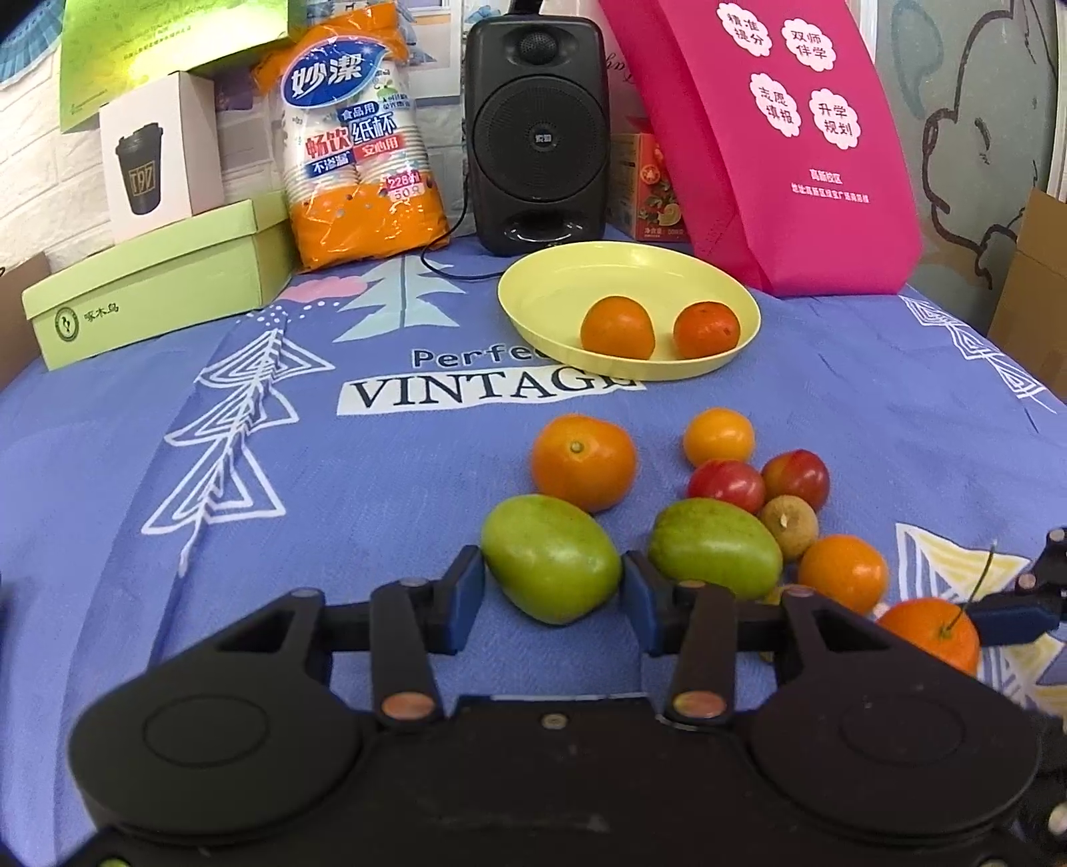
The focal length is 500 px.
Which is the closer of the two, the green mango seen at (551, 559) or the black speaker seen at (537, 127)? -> green mango
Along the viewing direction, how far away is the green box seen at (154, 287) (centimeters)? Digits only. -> 30.7
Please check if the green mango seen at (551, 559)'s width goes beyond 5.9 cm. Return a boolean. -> false
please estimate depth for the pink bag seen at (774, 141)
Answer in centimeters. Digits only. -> 35.4
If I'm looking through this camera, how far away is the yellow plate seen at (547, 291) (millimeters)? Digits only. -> 364
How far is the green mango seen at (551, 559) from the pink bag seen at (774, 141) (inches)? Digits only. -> 16.6
